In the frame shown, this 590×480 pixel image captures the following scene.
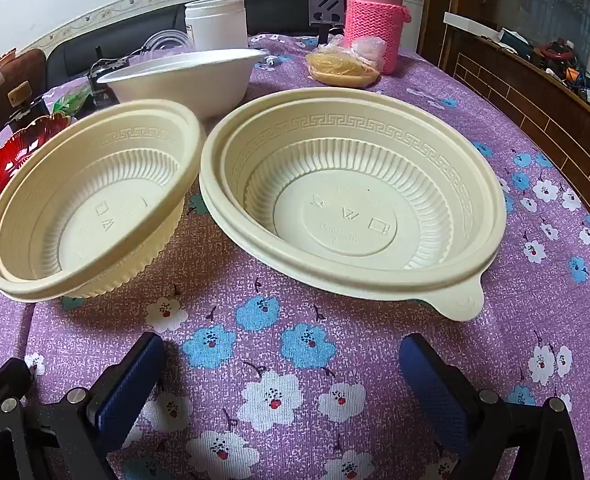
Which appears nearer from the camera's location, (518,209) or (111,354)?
(111,354)

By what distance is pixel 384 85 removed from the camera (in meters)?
0.295

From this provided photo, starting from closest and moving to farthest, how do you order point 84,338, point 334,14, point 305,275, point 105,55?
1. point 305,275
2. point 84,338
3. point 334,14
4. point 105,55

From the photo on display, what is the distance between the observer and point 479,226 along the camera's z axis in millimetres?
109

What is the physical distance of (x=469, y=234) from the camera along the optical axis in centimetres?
11.7

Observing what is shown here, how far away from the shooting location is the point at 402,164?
0.177 meters

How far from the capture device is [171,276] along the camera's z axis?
0.438 feet

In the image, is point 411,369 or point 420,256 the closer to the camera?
point 411,369

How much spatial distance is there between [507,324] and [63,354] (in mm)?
236

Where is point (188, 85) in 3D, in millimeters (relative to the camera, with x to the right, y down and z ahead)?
(-74, -110, 169)

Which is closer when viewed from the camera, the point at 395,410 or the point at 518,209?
the point at 395,410

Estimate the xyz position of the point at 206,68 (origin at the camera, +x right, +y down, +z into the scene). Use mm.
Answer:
(-59, -119, 163)

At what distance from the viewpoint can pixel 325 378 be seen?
0.106 metres

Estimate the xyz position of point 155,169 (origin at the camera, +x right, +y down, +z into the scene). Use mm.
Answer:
(-95, -49, 173)

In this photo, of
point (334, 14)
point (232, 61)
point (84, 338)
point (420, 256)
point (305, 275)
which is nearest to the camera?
point (305, 275)

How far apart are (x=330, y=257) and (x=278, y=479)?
10.6 cm

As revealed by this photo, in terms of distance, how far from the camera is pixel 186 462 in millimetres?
79

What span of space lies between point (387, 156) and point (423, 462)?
17.8cm

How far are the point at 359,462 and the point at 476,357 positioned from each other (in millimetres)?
74

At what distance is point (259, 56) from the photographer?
0.625 ft

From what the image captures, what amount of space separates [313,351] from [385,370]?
0.108 feet

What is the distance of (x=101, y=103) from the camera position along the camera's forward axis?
0.263 metres

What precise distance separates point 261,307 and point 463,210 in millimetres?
118
